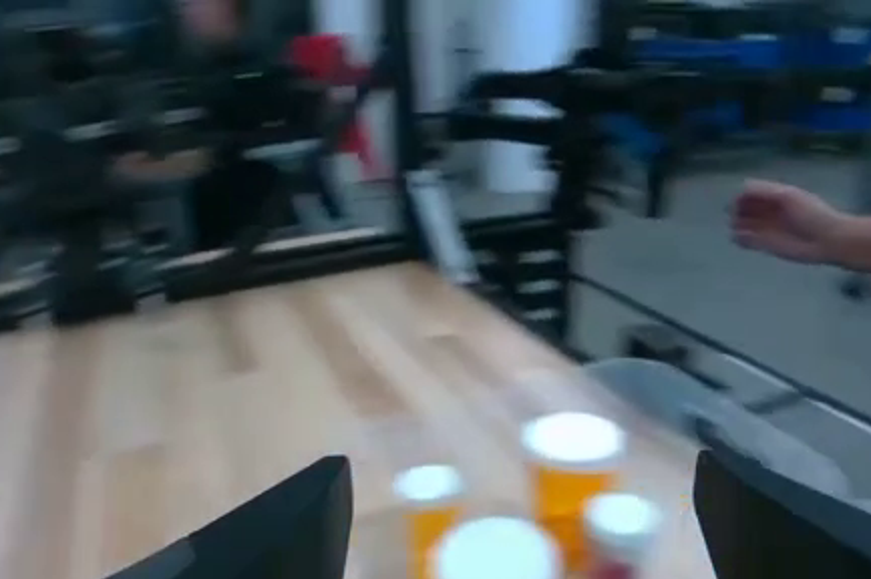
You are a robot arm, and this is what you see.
From which side of the photo should a sideways-moving cover start so that the round white cap at 425,485 stays visible longer than the pale round cap at 622,515, right or left?
right
To centre the pale round cap at 622,515 in the frame, would a left or right pan of the camera help?
right
